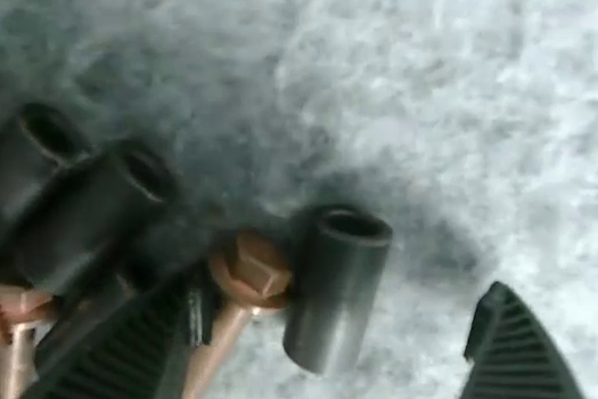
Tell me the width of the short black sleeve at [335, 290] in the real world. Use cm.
1.7
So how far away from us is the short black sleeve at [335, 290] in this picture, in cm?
10.5
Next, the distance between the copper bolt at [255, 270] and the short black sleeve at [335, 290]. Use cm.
1.7
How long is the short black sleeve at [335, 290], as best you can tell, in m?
0.036
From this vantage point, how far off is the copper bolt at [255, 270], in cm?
10.8
